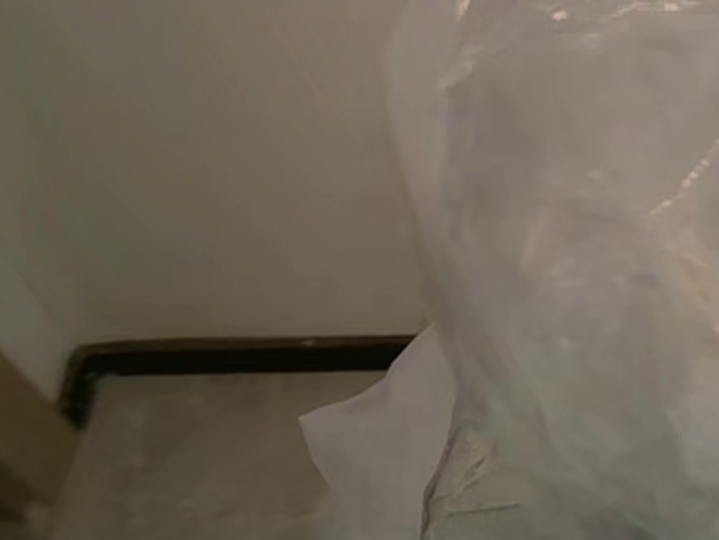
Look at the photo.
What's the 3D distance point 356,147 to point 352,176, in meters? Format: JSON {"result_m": 0.031}
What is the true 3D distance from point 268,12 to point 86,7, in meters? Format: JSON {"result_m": 0.113}
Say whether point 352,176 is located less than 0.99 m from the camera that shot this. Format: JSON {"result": true}
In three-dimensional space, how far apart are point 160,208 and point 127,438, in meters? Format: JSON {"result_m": 0.255}
